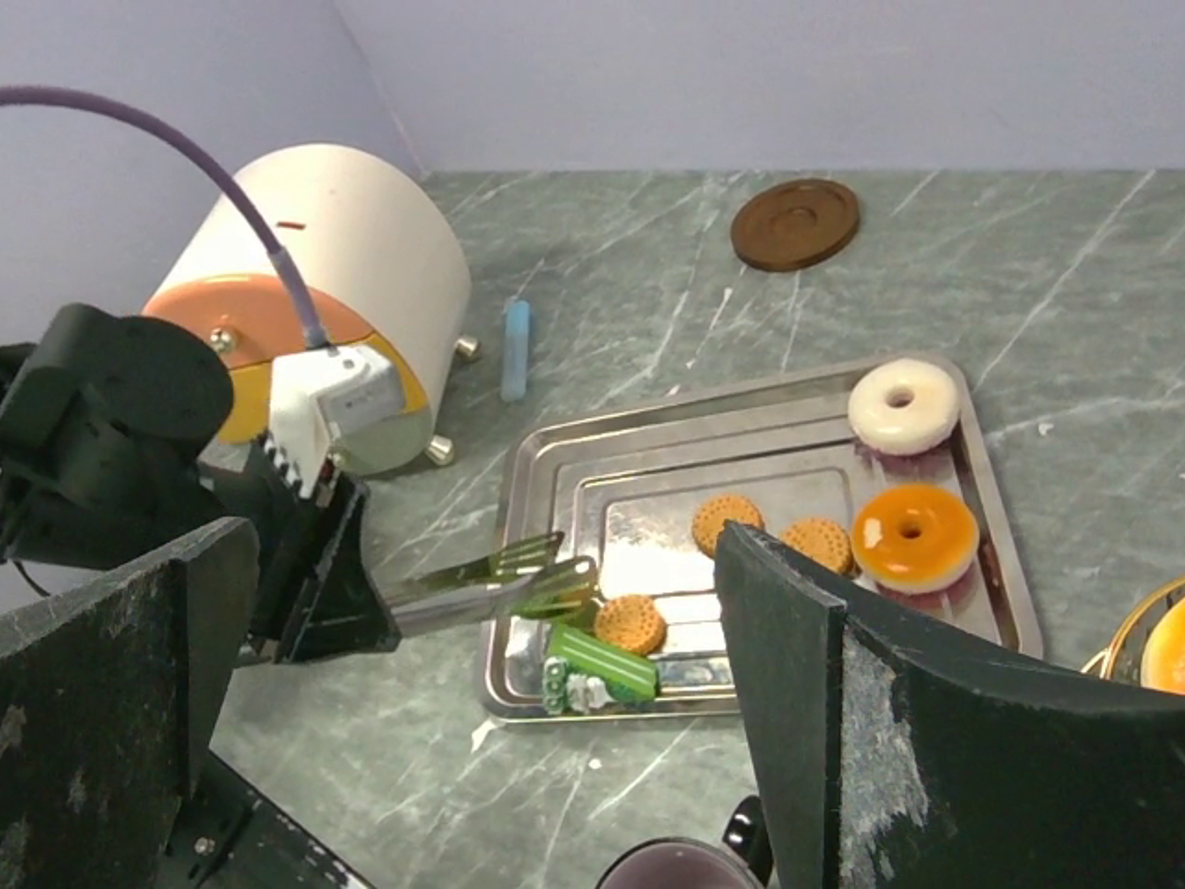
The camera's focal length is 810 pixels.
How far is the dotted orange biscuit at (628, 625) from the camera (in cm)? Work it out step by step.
Real size ≈ 4.8 cm
Edges: (595, 625), (665, 625)
Size in pixels = 665 - 595 = 70 px
Distance = focal length × real size / size in pixels = 810 × 4.8 / 70 = 55.5 cm
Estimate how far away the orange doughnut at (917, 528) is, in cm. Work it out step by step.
Real size ≈ 6.8 cm
Edges: (914, 484), (914, 593)
Size in pixels = 593 - 484 = 109 px
Distance = focal length × real size / size in pixels = 810 × 6.8 / 109 = 50.5 cm
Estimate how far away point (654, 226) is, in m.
0.809
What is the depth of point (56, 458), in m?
0.301
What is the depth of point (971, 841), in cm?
6.6
